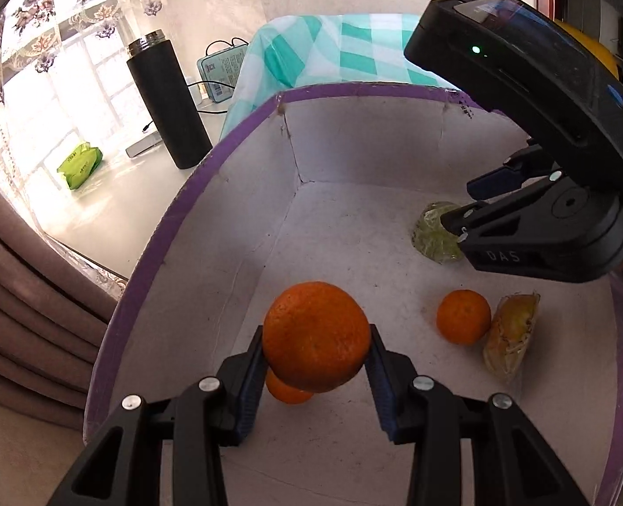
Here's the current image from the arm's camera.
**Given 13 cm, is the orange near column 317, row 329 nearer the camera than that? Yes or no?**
yes

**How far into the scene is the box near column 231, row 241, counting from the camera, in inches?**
approximately 8.2 in

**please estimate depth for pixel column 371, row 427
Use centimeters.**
approximately 15.8 cm

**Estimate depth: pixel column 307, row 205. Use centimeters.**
approximately 28.9 cm

